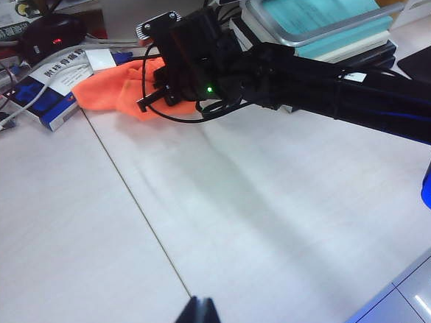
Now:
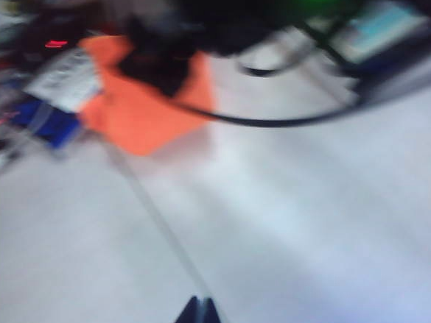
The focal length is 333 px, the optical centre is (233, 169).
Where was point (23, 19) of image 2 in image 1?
[30, 19]
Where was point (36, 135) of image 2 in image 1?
[27, 111]
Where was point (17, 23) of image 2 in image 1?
[23, 21]
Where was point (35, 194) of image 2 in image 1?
[22, 157]
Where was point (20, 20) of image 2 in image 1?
[27, 20]
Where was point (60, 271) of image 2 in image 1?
[36, 217]
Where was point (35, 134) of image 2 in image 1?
[26, 109]
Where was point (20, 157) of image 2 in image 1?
[12, 127]
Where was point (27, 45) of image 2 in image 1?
[32, 39]
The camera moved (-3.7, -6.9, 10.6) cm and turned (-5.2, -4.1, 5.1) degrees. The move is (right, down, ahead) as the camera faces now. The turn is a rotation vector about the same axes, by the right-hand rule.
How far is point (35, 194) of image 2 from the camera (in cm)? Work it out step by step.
Same point in image 1: (22, 157)
Lens distortion: small
Corrected for the turn = (22, 157) rotated by (5.2, 4.1, -5.1) degrees = (52, 145)
Disparity in y = 145 - 194 = -49 px
Pixels from centre = 145 - 169 = -24 px
Depth = (focal length · move down - pixels from centre · move ahead) / disparity = (333 · (-6.9) - (-24) · 10.6) / (-49) = (-2297.7 - (-254.4)) / (-49) = -2043.3 / (-49) = 41.7 cm
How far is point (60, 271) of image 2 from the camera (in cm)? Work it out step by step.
Same point in image 1: (36, 217)
Lens distortion: small
Corrected for the turn = (36, 217) rotated by (5.2, 4.1, -5.1) degrees = (72, 201)
Disparity in y = 201 - 271 = -70 px
Pixels from centre = 201 - 169 = 32 px
Depth = (focal length · move down - pixels from centre · move ahead) / disparity = (333 · (-6.9) - 32 · 10.6) / (-70) = (-2297.7 - 339.2) / (-70) = -2636.9 / (-70) = 37.7 cm
